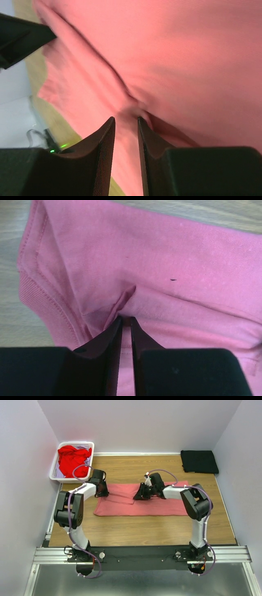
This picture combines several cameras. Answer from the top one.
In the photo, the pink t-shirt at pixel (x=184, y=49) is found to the right of the gripper.
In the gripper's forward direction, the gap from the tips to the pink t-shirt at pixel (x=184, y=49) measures 7 mm.
